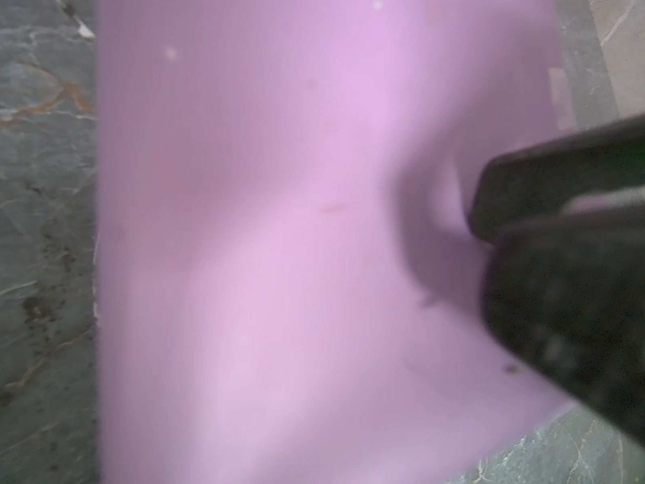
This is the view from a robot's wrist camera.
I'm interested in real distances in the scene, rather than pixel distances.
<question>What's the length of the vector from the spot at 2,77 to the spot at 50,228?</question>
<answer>roughly 4.6 cm</answer>
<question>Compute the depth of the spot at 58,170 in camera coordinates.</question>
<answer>roughly 8.1 cm</answer>
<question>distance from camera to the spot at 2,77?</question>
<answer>roughly 7.6 cm</answer>
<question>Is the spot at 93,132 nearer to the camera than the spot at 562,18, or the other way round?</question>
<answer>the spot at 93,132</answer>
